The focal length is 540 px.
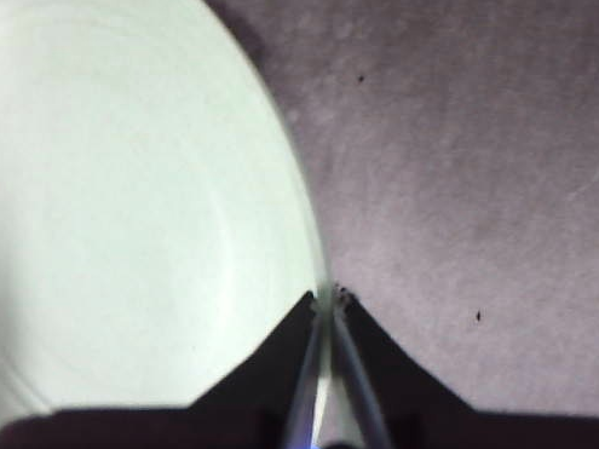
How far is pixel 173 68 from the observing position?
14.9cm

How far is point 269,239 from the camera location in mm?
152

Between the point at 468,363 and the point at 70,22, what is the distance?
28.3 centimetres

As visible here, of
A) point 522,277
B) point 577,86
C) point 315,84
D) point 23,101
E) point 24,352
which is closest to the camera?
point 23,101

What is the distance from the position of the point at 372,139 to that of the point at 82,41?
22.0cm

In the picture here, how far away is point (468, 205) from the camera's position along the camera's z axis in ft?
1.059

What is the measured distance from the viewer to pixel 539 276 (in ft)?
1.013

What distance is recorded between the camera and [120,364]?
0.183 meters

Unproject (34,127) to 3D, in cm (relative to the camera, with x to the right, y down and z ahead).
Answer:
(-8.1, -3.0, 17.2)

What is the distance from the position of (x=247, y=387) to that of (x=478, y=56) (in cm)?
28.0

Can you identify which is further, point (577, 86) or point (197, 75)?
point (577, 86)

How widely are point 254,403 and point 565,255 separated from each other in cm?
26.8

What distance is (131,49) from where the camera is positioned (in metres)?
0.151

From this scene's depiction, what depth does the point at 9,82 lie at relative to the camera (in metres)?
0.170

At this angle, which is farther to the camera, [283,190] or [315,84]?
[315,84]

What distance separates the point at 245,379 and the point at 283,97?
30.6 cm

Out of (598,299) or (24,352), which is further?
(598,299)

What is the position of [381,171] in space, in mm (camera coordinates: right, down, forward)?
(53, -34, 347)

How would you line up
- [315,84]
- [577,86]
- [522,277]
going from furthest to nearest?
[315,84], [522,277], [577,86]

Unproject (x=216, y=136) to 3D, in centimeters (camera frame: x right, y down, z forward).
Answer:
(-2.3, -2.4, 15.1)

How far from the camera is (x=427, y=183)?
1.093 ft

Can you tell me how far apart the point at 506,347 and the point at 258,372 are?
26.8 centimetres

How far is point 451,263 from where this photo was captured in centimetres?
33.2
